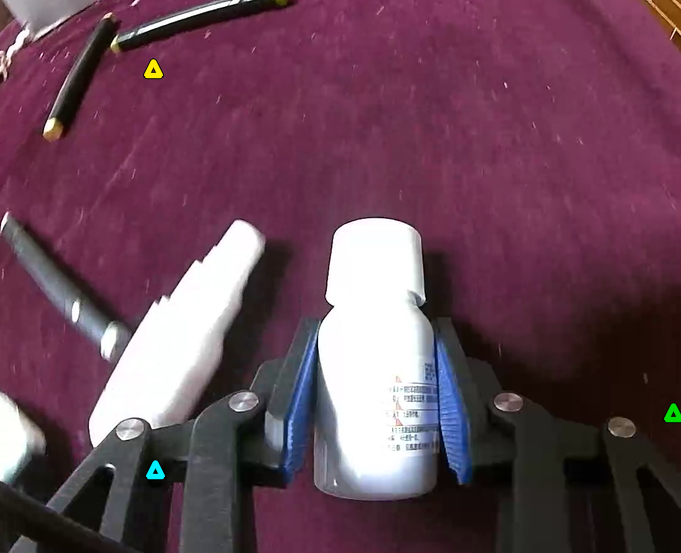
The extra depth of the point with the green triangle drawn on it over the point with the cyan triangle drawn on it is 35 millimeters.
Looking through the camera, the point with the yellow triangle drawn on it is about 212 millimeters away.
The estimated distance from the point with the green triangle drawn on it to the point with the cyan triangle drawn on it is 170 millimeters.
